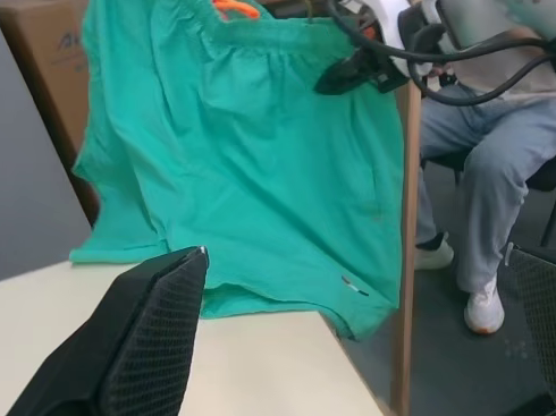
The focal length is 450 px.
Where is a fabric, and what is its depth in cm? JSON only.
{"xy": [216, 150], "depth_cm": 45.0}
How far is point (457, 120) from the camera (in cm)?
108.3
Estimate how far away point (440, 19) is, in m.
0.316
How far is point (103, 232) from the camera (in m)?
0.460
